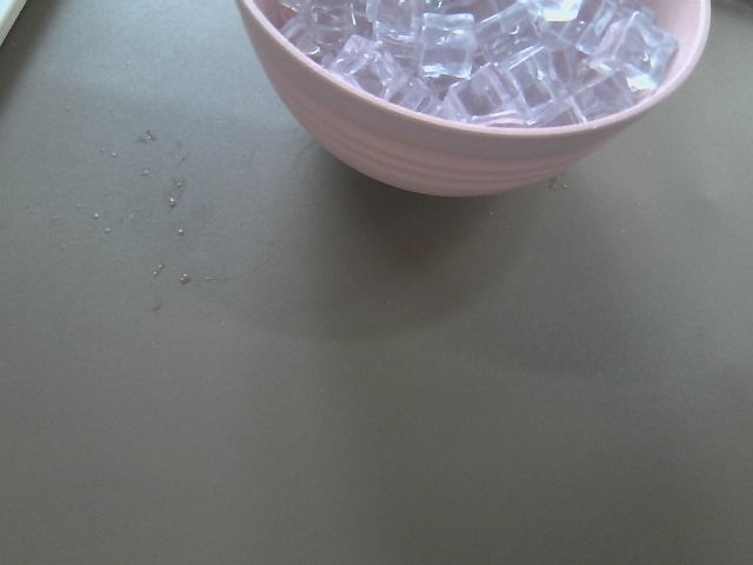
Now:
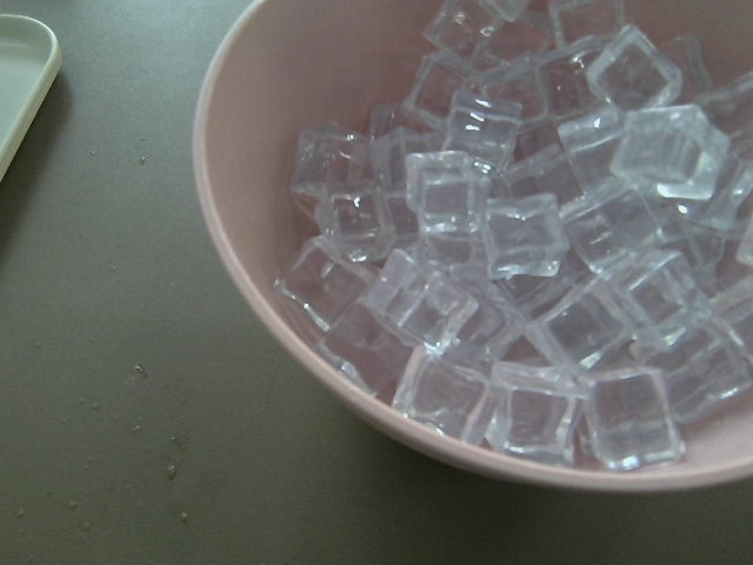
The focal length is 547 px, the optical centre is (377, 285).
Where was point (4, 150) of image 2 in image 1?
out of view
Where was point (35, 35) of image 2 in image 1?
out of view
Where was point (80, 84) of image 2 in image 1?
out of view
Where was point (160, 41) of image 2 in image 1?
out of view
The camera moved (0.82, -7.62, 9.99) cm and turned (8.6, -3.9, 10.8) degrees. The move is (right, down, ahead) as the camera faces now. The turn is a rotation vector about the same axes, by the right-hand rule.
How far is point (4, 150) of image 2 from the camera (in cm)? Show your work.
Match in image 1: out of view, so can't triangulate
Estimated depth ≈ 25.8 cm
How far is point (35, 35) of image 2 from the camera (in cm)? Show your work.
Match in image 1: out of view, so can't triangulate
Estimated depth ≈ 29.9 cm
